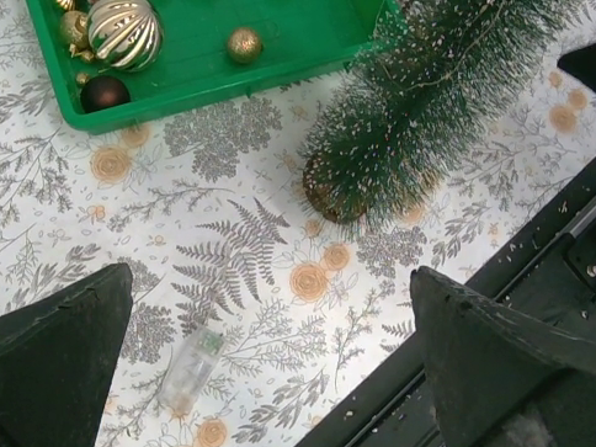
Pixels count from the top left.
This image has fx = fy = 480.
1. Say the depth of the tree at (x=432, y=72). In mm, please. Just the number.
299
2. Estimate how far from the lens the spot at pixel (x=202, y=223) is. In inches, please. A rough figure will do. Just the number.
19
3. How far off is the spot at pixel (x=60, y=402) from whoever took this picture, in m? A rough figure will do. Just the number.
0.10
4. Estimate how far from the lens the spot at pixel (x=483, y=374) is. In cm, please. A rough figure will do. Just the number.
10
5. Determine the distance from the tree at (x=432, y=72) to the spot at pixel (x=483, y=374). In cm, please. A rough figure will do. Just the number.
24
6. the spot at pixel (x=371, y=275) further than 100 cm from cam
Nope
